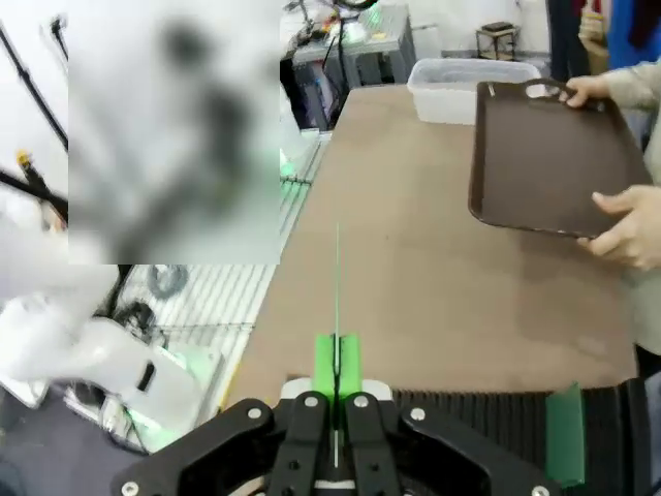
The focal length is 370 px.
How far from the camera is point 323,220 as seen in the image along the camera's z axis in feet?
2.329

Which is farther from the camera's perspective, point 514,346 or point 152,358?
point 152,358

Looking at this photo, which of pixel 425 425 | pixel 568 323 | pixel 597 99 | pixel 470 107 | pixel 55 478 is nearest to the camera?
pixel 425 425

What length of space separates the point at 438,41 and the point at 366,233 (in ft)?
9.247

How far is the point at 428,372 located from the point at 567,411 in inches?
7.81

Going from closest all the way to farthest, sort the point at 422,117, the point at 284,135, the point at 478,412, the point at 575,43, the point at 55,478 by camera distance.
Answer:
the point at 478,412 → the point at 422,117 → the point at 284,135 → the point at 55,478 → the point at 575,43

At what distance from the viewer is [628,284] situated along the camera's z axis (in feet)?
1.515

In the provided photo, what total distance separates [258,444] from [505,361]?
1.462ft

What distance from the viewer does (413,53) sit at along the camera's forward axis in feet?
7.892

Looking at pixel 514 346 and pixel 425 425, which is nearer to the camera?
pixel 425 425

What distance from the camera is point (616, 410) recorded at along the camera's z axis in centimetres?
34.3

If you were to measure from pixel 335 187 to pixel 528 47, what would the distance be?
299.7cm

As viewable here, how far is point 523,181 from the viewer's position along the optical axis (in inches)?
18.85

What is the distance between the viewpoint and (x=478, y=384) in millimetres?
444

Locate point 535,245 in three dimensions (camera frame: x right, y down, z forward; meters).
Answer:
(0.346, -0.021, 0.557)

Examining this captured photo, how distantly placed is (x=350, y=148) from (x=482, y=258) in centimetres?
43.2

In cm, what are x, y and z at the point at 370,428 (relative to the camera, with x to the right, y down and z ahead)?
(1.2, 5.0, 10.1)

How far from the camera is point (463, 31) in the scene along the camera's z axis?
2643mm

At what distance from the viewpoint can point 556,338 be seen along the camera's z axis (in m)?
0.451

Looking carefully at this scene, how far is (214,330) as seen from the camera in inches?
30.17

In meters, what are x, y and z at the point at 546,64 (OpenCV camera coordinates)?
(1.933, -1.723, 2.576)

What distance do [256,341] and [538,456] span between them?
440mm

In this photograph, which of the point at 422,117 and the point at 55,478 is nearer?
the point at 422,117
